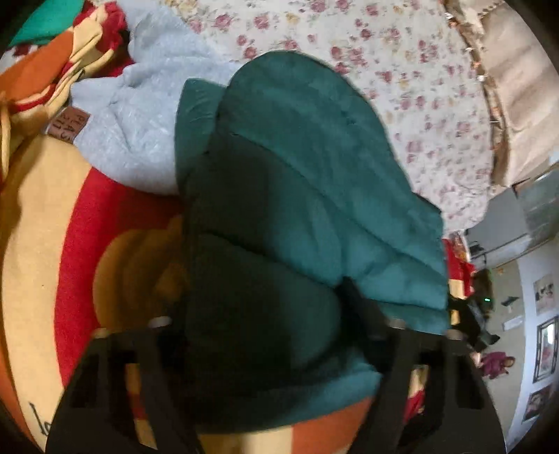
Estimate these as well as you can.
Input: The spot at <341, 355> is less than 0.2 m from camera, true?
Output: yep
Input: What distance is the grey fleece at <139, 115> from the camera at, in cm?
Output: 14.0
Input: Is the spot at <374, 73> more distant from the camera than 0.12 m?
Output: yep
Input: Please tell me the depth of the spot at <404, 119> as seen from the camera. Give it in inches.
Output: 13.5
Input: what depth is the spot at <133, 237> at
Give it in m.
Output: 0.117
